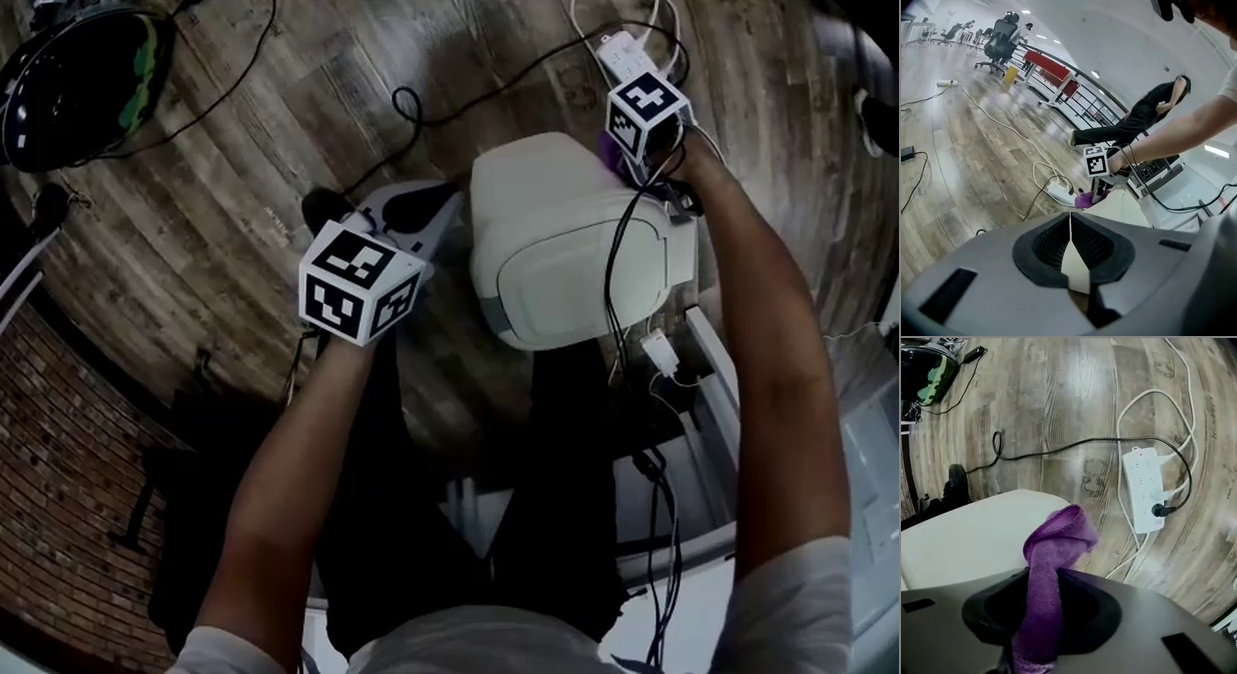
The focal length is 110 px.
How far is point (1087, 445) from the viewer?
0.29 m

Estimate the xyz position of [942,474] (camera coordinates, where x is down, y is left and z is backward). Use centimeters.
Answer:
(-21.8, 75.2, -43.4)

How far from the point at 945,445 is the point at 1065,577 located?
2.696 feet

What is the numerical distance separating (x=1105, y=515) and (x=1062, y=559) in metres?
0.27

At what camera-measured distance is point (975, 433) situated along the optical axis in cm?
32.8

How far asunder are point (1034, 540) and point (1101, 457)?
0.28 metres

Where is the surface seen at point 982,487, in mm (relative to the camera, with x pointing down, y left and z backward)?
(-85, 366, -403)

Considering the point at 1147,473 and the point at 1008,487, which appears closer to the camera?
the point at 1147,473

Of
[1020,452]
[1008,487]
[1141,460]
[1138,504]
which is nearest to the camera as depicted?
[1141,460]

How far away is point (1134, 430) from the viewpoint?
258 millimetres

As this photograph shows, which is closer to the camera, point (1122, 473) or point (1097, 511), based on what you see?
point (1122, 473)

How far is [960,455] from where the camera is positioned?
0.37 metres

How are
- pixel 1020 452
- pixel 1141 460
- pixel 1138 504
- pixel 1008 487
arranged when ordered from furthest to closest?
pixel 1008 487 > pixel 1020 452 > pixel 1138 504 > pixel 1141 460

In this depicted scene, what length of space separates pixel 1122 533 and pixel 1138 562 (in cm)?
14.5

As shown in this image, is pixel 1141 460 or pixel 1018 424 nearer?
pixel 1141 460

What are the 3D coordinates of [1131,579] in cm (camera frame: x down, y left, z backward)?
(28.3, -26.1, -39.8)

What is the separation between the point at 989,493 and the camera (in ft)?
1.33

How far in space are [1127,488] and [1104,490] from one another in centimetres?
6.0

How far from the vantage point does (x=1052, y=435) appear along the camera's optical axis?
0.979 ft

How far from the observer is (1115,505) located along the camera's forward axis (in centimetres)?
32.7

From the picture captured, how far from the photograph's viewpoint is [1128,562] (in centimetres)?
37.5

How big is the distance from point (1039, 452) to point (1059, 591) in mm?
342

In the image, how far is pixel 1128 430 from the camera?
0.26 m
